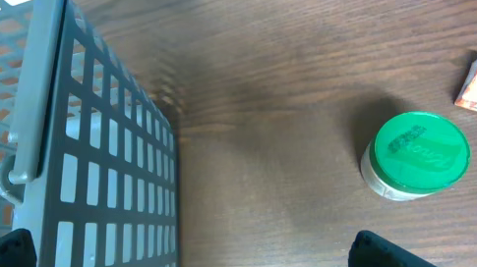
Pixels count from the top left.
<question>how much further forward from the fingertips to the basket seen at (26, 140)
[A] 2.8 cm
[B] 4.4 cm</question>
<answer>B</answer>
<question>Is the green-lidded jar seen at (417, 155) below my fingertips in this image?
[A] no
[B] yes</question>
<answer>A</answer>
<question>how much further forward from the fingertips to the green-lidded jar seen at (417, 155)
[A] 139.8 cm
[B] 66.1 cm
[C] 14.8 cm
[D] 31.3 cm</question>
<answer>C</answer>
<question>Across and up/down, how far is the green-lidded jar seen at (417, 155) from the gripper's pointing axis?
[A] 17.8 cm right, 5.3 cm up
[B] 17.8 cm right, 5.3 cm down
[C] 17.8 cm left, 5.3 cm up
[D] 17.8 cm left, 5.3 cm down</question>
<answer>B</answer>
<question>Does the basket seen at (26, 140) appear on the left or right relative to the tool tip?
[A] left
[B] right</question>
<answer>A</answer>
